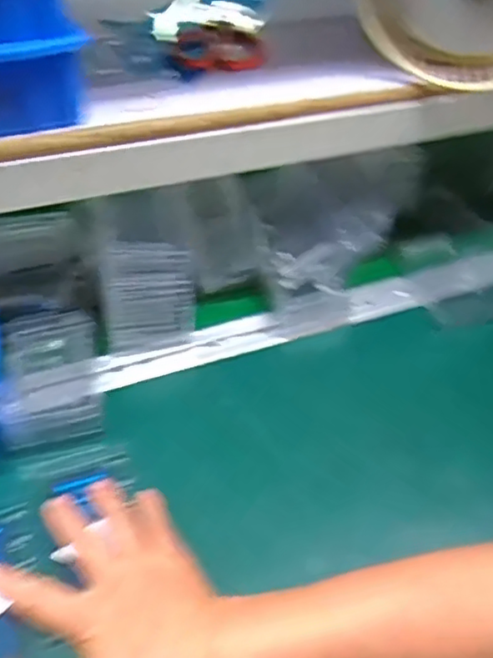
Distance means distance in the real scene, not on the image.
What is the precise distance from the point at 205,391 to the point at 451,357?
0.805 feet

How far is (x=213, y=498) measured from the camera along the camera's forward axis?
1.645 ft

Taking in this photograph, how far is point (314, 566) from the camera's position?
47.7cm

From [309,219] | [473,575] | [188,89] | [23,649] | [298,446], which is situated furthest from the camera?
[309,219]

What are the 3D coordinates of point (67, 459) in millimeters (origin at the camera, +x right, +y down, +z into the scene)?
(-139, 100, 512)

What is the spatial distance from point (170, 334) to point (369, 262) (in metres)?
0.233

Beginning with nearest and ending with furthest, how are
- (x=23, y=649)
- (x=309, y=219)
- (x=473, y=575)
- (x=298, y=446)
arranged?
(x=473, y=575)
(x=23, y=649)
(x=298, y=446)
(x=309, y=219)

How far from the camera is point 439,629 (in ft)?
1.216

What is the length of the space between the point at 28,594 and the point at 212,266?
30.9 cm

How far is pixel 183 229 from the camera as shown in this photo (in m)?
0.593

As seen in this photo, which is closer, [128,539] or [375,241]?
[128,539]

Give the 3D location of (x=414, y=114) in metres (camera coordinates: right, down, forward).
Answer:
(0.142, -0.182, 0.508)

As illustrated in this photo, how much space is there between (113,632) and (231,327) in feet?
0.950

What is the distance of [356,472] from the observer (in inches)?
20.64

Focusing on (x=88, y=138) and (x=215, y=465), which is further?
(x=215, y=465)

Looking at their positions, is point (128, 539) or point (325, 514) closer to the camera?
point (128, 539)

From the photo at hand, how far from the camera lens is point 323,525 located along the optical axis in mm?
494

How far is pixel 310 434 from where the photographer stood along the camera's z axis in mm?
540

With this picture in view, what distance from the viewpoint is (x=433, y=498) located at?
0.524 m

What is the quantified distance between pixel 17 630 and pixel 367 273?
44.3 cm

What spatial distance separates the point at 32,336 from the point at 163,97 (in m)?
0.246

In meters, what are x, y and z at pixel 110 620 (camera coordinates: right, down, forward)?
(-0.082, 0.177, 0.408)

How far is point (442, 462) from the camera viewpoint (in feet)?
1.788
